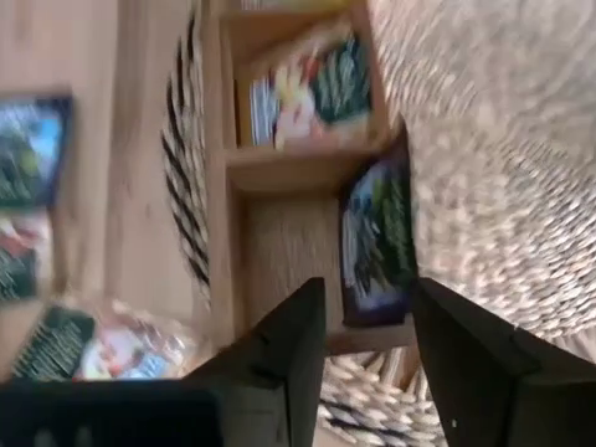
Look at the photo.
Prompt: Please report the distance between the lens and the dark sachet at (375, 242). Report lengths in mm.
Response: From the viewpoint of this photo, the dark sachet at (375, 242) is 153mm away.

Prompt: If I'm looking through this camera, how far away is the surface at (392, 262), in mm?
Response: The surface at (392, 262) is at a depth of 144mm.

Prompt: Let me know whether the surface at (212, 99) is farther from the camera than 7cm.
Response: yes

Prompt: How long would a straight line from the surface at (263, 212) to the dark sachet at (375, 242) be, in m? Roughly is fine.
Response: The estimated distance from the dark sachet at (375, 242) to the surface at (263, 212) is 0.07m.

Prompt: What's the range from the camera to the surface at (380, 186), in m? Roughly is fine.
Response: From where the picture was taken, the surface at (380, 186) is about 0.15m away.

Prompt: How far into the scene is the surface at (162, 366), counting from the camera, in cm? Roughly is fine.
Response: Measured from the camera, the surface at (162, 366) is 19cm away.

